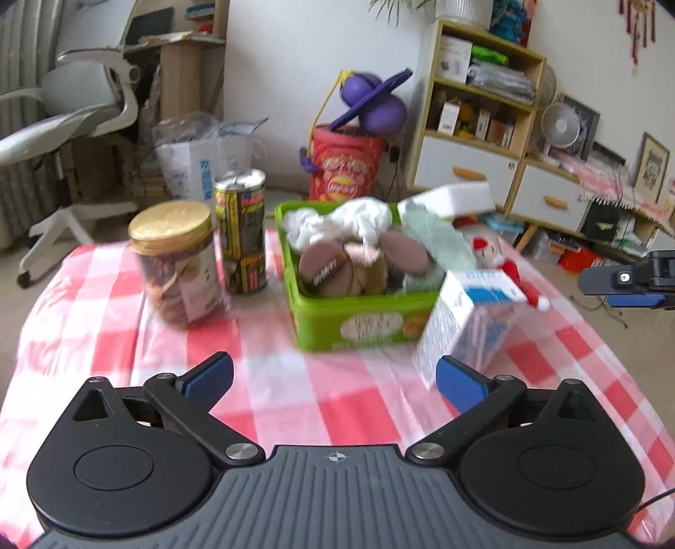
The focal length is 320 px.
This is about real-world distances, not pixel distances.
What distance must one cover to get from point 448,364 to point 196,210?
26.1 centimetres

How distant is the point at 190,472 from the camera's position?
0.050 metres

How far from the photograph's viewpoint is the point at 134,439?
56mm

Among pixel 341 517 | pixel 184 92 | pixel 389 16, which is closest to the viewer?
pixel 341 517

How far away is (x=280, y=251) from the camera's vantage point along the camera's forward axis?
1.408 feet

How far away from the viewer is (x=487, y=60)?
73.6 centimetres

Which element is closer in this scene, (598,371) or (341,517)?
(341,517)

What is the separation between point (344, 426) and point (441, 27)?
1064 mm

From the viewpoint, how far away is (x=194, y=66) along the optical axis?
0.996 metres

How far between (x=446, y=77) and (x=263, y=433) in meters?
1.063

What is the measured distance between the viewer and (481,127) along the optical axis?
0.994m

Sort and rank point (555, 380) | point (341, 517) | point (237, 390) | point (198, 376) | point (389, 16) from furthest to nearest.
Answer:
1. point (389, 16)
2. point (555, 380)
3. point (237, 390)
4. point (198, 376)
5. point (341, 517)

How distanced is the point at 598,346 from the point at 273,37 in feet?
4.617

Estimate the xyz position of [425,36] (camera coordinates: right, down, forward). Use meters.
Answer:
(0.322, -0.900, 0.843)

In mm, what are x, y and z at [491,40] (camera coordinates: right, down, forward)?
(496, -785, 692)

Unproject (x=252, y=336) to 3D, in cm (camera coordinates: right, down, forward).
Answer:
(-8.4, 5.1, 30.4)

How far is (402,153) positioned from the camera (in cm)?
118.3

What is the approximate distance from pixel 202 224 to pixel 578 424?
287 mm

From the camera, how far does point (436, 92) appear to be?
91.8cm

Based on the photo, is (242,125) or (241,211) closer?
(241,211)

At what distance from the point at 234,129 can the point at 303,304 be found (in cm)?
108.1

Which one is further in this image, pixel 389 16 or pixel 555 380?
pixel 389 16

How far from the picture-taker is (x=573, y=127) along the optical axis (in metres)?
0.876
